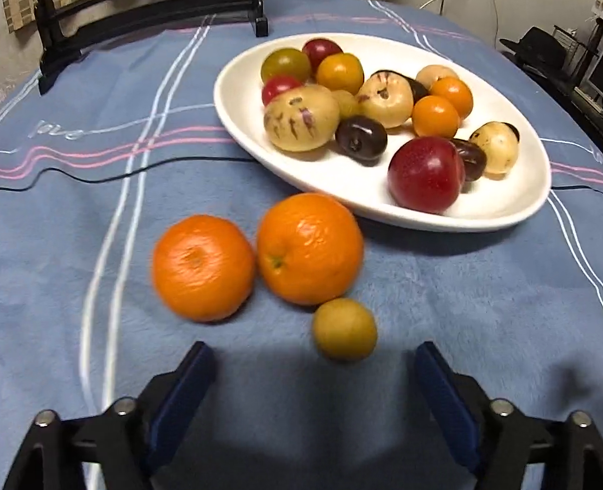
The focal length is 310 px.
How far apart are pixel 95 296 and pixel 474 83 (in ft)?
1.137

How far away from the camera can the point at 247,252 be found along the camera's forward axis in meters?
0.124

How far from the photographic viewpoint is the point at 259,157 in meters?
0.142

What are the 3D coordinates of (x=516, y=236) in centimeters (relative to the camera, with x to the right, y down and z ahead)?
(13.9, -0.7, 16.4)

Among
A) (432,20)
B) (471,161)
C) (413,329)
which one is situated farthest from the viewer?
(432,20)

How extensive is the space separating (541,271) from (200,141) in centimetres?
23.9

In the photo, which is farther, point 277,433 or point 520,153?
point 520,153

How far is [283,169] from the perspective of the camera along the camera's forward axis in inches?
5.36

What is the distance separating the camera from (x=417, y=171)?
0.136 metres

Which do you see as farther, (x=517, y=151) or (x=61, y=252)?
(x=517, y=151)

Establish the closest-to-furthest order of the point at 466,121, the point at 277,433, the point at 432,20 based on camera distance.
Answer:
the point at 277,433, the point at 466,121, the point at 432,20

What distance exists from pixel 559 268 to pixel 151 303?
0.804 feet

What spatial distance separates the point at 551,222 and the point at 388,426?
19.0cm

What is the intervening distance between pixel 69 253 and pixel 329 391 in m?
0.156

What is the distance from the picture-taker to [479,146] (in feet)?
0.581

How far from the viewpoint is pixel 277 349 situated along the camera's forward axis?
0.409 feet

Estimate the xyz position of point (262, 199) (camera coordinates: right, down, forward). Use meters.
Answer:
(-0.021, -0.025, 0.169)

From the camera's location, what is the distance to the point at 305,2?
1.434ft

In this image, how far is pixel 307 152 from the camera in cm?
18.4

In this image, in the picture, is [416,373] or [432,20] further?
[432,20]

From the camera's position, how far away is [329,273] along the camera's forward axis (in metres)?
0.114

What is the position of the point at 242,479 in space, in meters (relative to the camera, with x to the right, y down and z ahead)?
(-0.024, 0.089, 0.091)

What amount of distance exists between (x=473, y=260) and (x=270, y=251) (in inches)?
4.45
